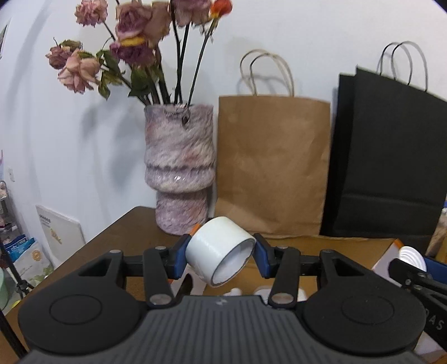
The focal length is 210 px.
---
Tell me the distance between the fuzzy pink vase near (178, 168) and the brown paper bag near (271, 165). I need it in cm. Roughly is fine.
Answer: 16 cm.
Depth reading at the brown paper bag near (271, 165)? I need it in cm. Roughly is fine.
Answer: 35 cm.
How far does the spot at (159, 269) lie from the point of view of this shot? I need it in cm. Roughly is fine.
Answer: 8 cm.
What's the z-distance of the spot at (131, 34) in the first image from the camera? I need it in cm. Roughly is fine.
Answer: 19 cm.
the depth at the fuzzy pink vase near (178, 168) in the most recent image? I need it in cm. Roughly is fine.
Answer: 33 cm.
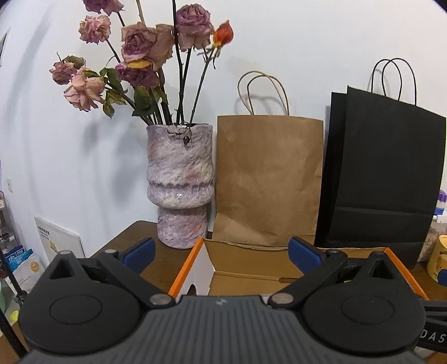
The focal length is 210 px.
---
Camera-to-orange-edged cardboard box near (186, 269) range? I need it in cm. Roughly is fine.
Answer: 24 cm.
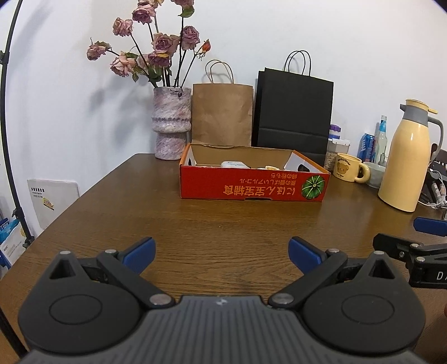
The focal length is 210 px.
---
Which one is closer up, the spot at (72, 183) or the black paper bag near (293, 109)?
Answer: The black paper bag near (293, 109).
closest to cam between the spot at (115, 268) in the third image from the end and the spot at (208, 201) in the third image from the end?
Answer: The spot at (115, 268) in the third image from the end.
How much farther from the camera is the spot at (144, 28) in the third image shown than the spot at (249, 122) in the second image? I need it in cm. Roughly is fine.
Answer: 21 cm.
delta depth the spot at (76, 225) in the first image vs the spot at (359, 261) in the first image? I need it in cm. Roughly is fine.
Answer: 39 cm.
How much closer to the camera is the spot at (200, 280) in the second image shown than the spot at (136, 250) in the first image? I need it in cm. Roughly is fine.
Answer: 7 cm.
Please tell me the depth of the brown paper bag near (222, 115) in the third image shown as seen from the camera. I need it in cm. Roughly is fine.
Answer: 67 cm.
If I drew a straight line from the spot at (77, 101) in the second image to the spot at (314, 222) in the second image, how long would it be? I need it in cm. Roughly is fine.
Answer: 46 cm.
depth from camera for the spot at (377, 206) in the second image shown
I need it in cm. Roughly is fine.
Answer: 29 cm.
